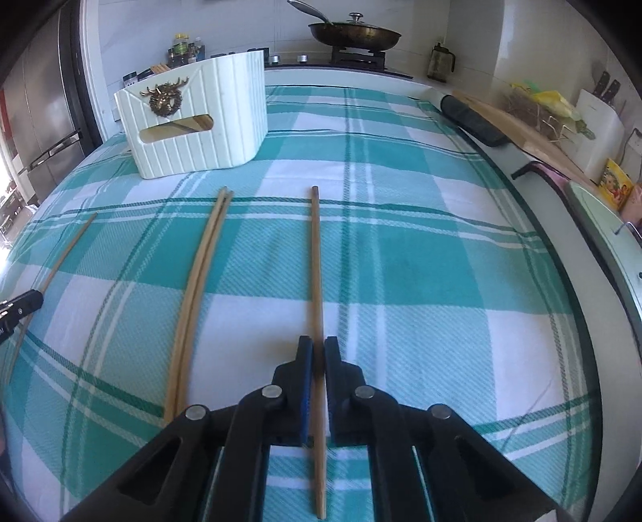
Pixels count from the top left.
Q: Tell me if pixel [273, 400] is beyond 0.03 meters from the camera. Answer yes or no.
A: Yes.
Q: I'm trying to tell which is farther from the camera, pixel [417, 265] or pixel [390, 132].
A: It would be pixel [390, 132].
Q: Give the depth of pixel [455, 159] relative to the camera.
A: The depth is 0.271 meters.
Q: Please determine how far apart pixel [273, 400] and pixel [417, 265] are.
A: Just about 0.132 meters.
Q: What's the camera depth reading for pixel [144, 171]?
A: About 0.222 meters from the camera.
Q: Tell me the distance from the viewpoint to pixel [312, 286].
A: Somewhere near 0.149 meters.
